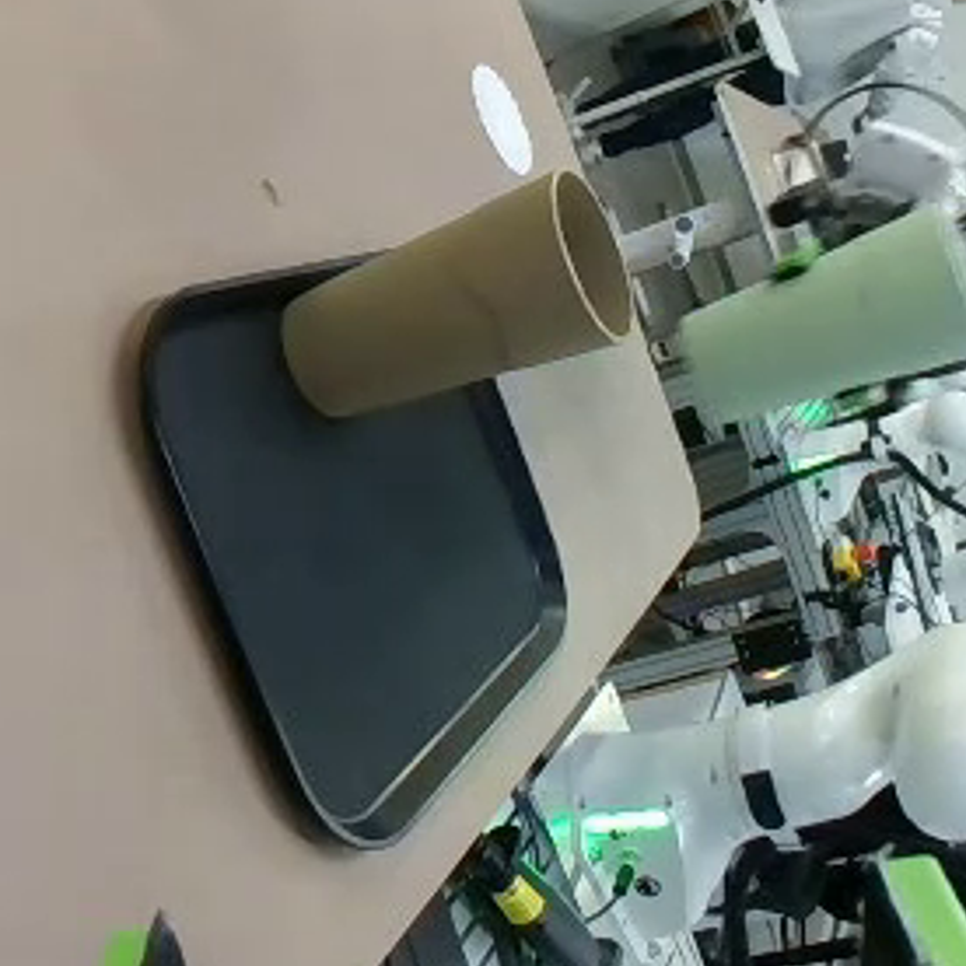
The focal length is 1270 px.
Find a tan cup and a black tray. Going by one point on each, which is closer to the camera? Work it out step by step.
Tan cup: pixel (519, 285), depth ≈ 55.0 cm
Black tray: pixel (379, 558), depth ≈ 64.3 cm
Comparison: 55.0 < 64.3
Closer to the camera: tan cup
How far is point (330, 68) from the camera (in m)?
0.758
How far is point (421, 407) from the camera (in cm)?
73.4
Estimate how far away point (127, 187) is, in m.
0.535
